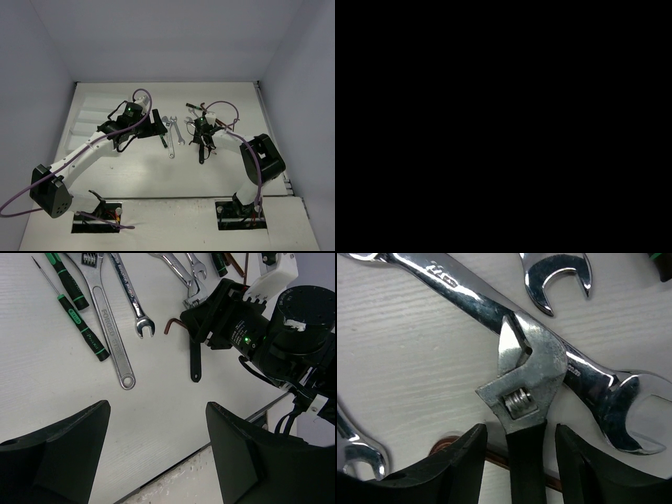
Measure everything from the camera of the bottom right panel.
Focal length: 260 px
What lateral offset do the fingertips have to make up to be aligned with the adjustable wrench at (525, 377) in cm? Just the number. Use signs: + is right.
0.3
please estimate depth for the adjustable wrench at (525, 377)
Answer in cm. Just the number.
13.0
